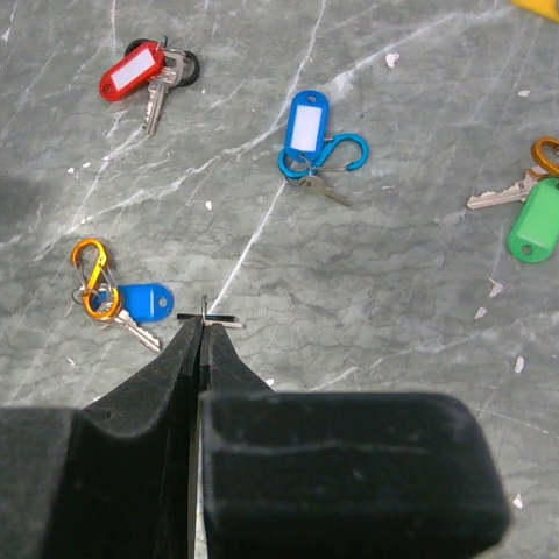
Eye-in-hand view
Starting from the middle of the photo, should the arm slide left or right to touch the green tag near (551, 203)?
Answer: right
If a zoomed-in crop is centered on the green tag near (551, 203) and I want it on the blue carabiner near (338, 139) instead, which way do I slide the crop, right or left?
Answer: left
